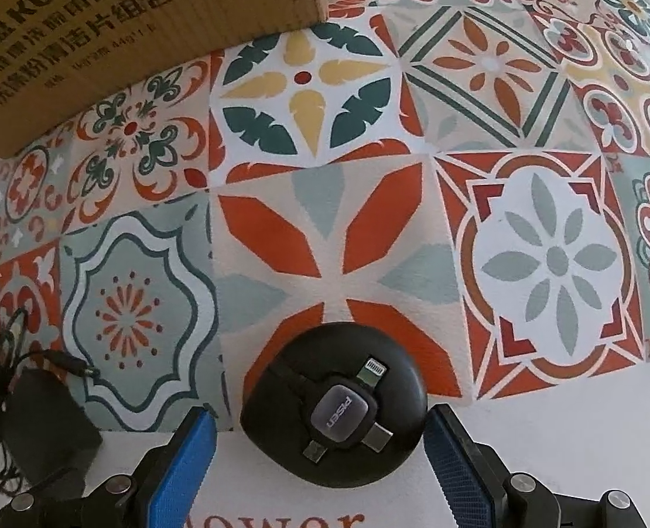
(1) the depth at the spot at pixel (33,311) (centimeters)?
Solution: Around 15.1 centimeters.
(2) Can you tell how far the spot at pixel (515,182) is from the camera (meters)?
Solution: Around 0.133 meters.
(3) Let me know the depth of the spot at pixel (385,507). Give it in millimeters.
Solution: Around 115 millimeters.
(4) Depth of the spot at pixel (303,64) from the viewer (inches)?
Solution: Around 6.2 inches.
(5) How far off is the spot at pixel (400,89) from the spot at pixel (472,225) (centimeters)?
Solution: Around 6.9 centimeters.
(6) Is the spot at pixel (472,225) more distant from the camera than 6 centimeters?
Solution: Yes.
